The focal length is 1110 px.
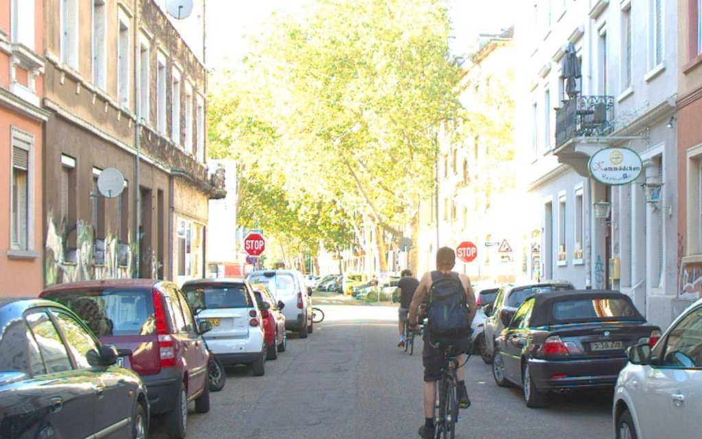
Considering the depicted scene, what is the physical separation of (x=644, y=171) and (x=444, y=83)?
4136 centimetres

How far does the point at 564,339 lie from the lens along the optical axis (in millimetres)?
12955

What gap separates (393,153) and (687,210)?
50184 mm

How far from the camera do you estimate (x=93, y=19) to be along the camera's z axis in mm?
24772

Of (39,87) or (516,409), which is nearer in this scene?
(516,409)

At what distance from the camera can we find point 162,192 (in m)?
33.4

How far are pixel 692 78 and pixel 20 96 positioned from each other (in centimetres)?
1181

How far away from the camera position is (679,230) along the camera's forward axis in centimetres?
2070

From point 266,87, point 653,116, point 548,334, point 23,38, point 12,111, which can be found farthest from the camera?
point 266,87

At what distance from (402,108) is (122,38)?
3606 cm

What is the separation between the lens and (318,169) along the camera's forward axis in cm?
6680

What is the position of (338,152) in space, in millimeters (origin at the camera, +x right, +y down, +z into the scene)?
(-741, -3759, 66481)

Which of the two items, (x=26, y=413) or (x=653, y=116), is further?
(x=653, y=116)

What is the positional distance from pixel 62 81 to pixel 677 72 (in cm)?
1192

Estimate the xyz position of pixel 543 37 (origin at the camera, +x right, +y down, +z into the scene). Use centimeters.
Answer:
(647, -582, 3742)

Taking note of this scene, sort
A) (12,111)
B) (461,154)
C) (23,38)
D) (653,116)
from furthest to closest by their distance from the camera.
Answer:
(461,154) > (653,116) > (23,38) > (12,111)

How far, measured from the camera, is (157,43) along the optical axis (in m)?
32.4

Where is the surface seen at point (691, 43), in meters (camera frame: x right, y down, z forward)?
(6.17, -3.03, 20.03)

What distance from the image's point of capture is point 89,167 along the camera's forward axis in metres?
24.4

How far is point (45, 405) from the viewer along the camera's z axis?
596 centimetres

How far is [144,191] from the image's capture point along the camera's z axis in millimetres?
31401

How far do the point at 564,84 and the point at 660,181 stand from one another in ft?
37.7

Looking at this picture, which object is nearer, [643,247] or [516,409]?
[516,409]
